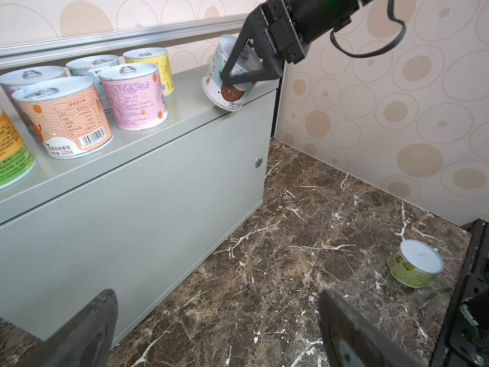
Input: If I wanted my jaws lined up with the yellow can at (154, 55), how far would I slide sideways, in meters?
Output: 0.100m left
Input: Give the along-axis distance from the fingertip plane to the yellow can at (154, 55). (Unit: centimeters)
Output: around 32.9cm
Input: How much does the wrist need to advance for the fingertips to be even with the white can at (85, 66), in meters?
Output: around 0.272m
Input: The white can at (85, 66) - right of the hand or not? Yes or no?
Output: no
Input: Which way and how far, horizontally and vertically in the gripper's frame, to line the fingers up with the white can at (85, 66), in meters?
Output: 0.186m left and 0.095m up
